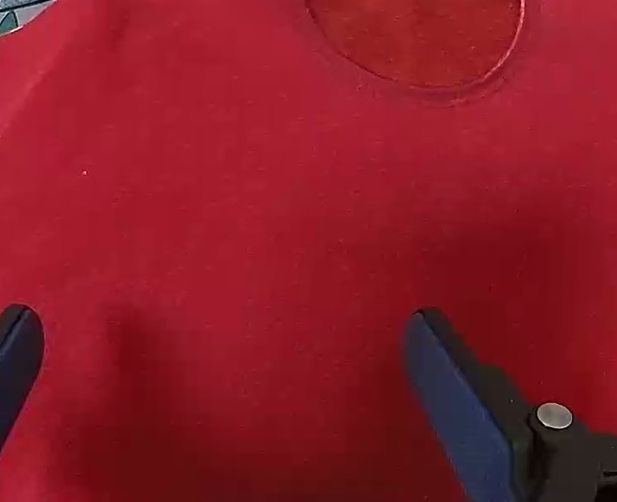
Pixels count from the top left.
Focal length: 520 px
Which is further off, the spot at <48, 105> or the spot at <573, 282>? spot at <48, 105>
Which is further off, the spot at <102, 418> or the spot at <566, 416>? spot at <102, 418>
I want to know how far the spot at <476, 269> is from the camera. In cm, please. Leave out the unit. 14.2
